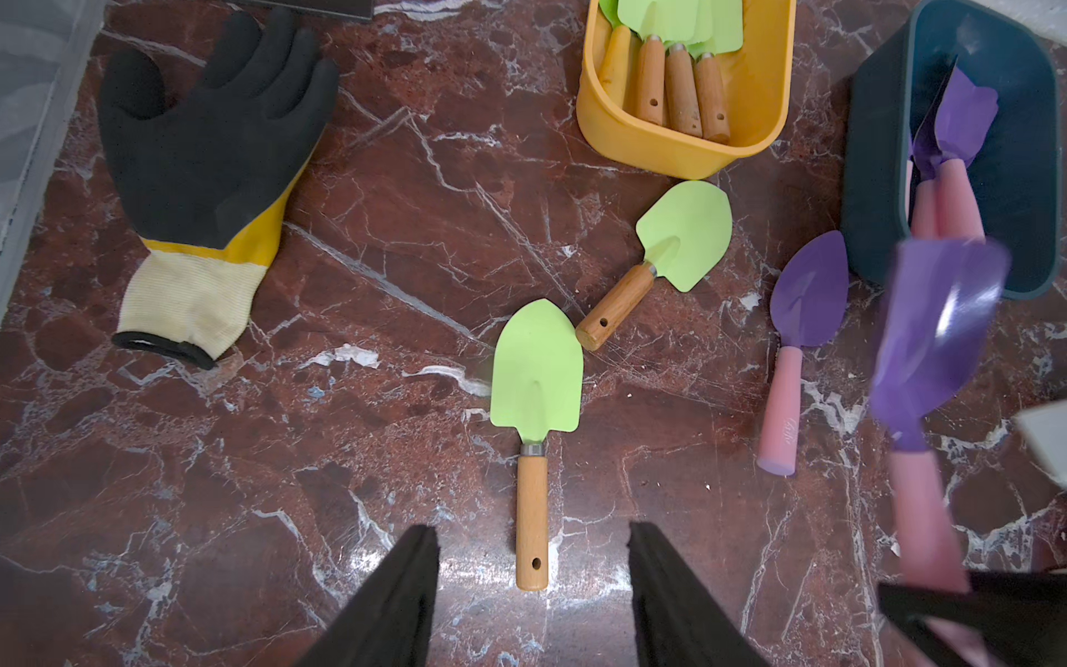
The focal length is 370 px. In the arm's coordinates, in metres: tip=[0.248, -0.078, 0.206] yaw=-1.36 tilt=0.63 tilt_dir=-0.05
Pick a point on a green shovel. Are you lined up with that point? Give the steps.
Green shovel: at (536, 369)
Going straight down, the gripper lands at: (485, 440)
Offset right in the image ≈ 0.039 m
Offset up in the image ≈ 0.050 m
Image right, in the arm's axes = (cos(yaw), sin(yaw)) = (cos(-1.36), sin(-1.36)) = (0.209, -0.978)
Image up, in the arm's axes = (-sin(yaw), cos(yaw)) = (0.978, 0.209)
Move = offset right × image right + offset up × image up = 0.039 × (0.209, -0.978) + 0.050 × (0.978, 0.209) = (0.057, -0.028) m
Goal = tip + move = (0.248, -0.078) + (0.057, -0.028) = (0.305, -0.106) m
Length of the move = √(0.057² + (-0.028)²) = 0.064 m
Lined up (within 0.02 m)? 0.064 ≥ 0.02, so no
